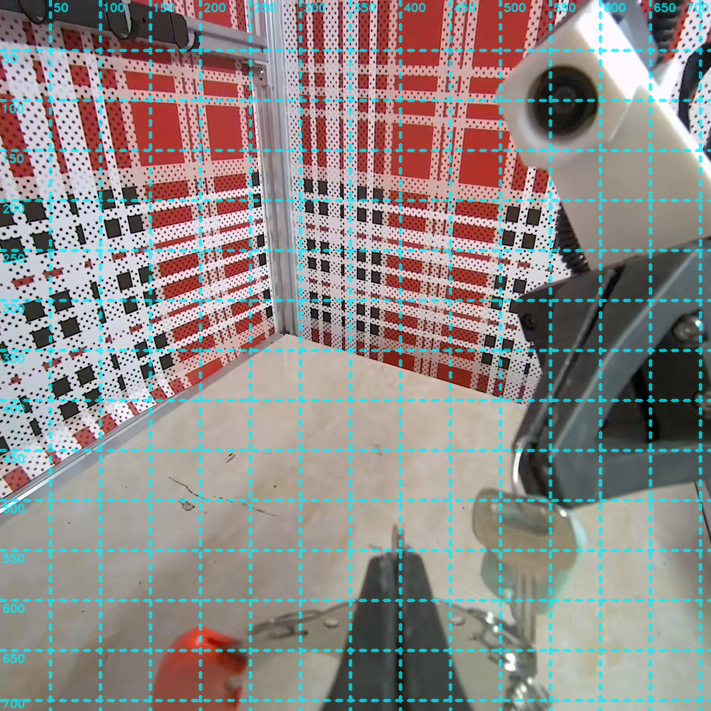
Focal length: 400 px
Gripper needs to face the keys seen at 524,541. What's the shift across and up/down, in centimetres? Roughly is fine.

3 to the right / 0 up

